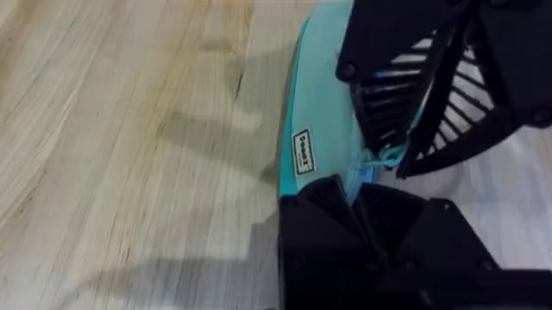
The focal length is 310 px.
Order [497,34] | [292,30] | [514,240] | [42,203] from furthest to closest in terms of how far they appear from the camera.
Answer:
[292,30]
[514,240]
[42,203]
[497,34]

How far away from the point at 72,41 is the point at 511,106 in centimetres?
34.8

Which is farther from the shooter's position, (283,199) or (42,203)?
(42,203)

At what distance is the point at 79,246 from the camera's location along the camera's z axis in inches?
9.13

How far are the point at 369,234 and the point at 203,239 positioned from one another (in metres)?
0.14

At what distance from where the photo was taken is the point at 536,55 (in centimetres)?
11.3

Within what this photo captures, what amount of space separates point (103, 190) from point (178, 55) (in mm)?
145

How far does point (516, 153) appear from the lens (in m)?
0.31

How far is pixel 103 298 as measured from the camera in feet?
0.72

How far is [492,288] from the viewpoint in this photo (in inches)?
4.06

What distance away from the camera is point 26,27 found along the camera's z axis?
30.1 centimetres

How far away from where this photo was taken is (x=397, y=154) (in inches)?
6.46

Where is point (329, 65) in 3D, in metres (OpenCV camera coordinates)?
(0.036, -0.060, 0.203)

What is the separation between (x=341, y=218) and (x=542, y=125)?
0.288ft

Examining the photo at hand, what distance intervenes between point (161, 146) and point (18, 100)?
0.13m

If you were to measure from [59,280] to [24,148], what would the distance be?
11.2cm

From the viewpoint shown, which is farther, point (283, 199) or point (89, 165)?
point (89, 165)

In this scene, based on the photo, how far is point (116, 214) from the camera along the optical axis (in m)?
0.24

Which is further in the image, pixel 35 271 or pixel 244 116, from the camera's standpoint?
pixel 244 116

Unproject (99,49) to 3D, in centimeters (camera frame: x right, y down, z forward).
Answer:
(-16.6, -10.4, 30.0)

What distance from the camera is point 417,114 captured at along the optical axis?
0.15 m

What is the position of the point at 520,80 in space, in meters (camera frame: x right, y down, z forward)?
(0.092, -0.029, 0.117)

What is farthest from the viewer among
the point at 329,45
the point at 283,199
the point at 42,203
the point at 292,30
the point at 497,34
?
the point at 292,30
